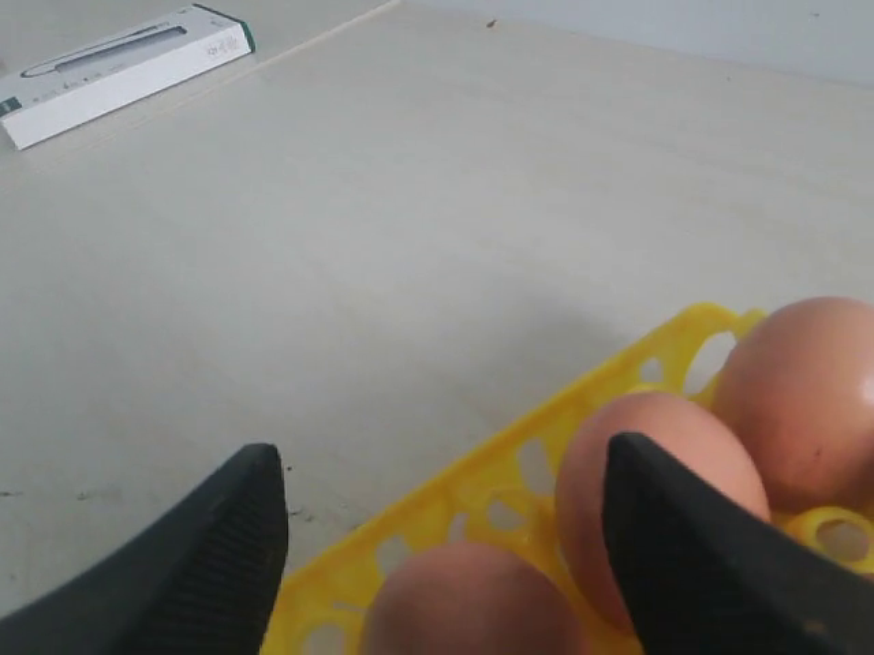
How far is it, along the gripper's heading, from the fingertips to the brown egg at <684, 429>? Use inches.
0.6 in
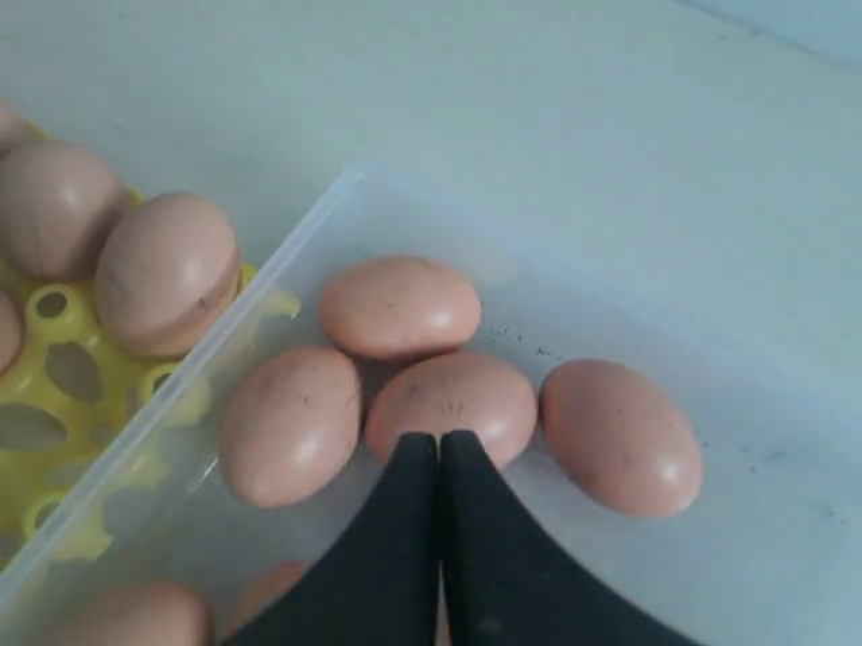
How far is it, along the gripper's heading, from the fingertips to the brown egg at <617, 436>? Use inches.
2.9 in
